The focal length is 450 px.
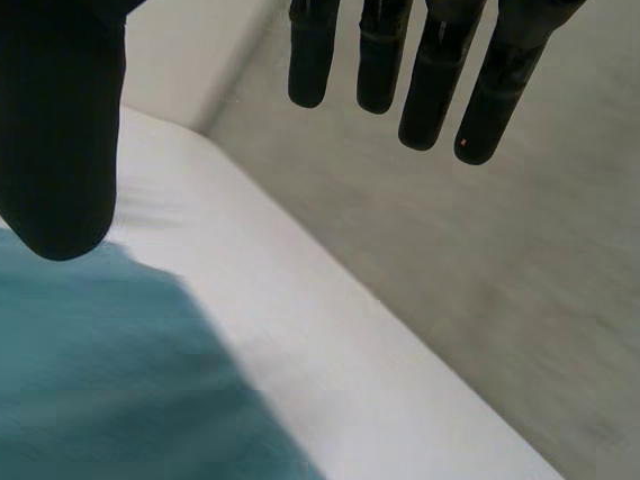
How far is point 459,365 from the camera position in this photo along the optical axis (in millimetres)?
599

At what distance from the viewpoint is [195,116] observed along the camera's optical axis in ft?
2.71

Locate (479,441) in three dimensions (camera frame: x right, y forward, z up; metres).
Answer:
(0.168, 0.478, -0.212)

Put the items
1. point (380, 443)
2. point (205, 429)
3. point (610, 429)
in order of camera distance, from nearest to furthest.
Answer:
point (205, 429) → point (380, 443) → point (610, 429)

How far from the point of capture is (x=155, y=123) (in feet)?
2.42

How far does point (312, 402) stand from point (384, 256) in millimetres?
335

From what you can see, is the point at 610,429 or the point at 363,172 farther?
the point at 363,172

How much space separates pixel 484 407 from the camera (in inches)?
22.13

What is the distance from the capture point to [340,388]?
0.40 m

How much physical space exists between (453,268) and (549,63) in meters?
0.29

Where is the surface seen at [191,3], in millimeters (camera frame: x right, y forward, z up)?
(-202, 676, 373)

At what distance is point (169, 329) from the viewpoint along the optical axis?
325 millimetres

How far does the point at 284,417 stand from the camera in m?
0.33

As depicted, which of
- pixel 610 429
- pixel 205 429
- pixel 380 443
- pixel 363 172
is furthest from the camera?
pixel 363 172

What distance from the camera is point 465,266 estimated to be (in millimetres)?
603

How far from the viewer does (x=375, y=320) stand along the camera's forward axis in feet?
1.91

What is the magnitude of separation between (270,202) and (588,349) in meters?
0.49

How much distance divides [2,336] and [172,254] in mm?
184

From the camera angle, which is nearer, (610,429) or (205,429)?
(205,429)

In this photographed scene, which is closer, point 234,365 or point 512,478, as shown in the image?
point 234,365

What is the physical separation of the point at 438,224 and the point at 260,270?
0.27m

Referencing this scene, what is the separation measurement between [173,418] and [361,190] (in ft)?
1.58

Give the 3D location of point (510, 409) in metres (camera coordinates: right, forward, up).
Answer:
(0.237, 0.566, -0.212)
